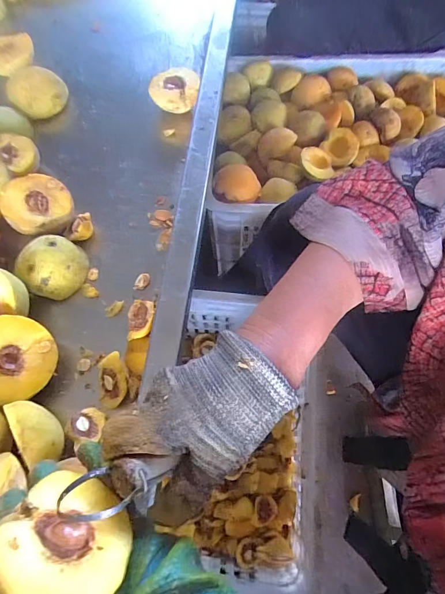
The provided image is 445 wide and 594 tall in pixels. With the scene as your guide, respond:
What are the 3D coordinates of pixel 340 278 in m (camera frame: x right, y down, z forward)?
(0.080, -0.013, 0.245)

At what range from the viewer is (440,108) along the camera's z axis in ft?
2.333

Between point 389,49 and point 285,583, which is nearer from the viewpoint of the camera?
point 285,583

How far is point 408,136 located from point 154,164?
48.1cm

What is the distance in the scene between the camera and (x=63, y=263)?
361mm

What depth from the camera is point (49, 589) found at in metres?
0.156

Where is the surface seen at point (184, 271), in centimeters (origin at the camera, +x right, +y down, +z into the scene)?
(-3.4, -2.3, 33.1)

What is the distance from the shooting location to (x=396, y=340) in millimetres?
410

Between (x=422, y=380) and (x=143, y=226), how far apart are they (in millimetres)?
311

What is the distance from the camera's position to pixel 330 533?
2.006 feet

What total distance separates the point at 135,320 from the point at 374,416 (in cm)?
26.3

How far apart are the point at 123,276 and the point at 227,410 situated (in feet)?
0.759

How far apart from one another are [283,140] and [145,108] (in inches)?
9.52

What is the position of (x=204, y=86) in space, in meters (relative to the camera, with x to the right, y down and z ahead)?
(-0.020, -0.237, 0.409)

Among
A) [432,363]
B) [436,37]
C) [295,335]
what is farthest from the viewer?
[436,37]

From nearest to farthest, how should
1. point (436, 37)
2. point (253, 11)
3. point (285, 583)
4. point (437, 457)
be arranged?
point (437, 457) → point (285, 583) → point (436, 37) → point (253, 11)

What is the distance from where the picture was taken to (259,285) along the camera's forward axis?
1.718ft

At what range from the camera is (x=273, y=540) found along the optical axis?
18.53 inches

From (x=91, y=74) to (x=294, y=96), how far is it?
14.47 inches

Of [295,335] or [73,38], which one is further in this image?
[73,38]

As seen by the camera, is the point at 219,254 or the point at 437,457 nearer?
the point at 437,457

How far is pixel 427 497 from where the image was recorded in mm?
241

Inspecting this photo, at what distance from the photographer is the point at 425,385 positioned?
288mm
